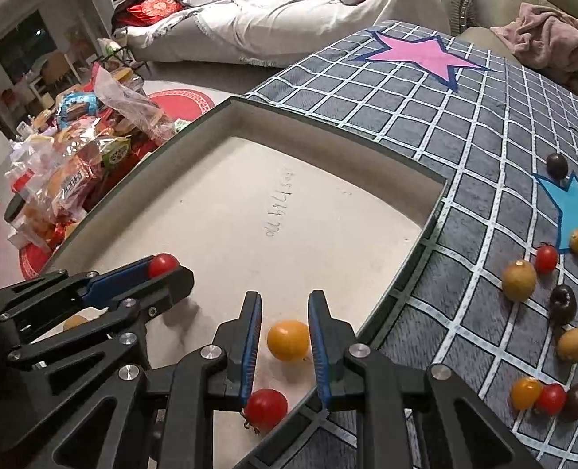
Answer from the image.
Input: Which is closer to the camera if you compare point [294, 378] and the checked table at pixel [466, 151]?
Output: Point [294, 378]
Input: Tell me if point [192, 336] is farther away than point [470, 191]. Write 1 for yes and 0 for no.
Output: 0
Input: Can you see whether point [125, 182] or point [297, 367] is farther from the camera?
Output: Point [125, 182]
